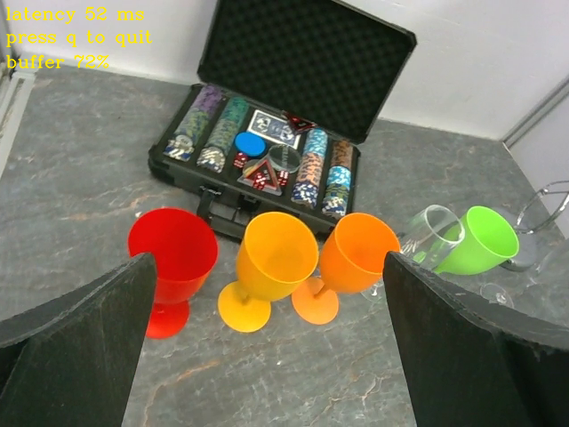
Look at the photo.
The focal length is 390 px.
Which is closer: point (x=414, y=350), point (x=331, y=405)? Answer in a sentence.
Point (x=414, y=350) is closer to the camera.
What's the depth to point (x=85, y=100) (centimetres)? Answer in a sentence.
I'd estimate 64.9 cm.
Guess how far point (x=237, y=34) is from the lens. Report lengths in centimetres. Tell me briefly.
Somewhere near 65.2 cm.
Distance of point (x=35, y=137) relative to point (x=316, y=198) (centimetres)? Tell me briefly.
Looks like 44.1 cm.
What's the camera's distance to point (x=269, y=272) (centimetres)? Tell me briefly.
About 45.5 cm from the camera.
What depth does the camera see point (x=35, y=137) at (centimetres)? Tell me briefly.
57.3 cm or so.
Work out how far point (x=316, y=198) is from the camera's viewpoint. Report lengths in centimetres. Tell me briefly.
Depth: 60.8 cm.
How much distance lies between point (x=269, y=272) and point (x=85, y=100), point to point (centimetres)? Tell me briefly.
About 46.1 cm.
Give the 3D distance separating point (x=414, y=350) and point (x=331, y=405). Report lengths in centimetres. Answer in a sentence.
They're about 42.3 cm apart.
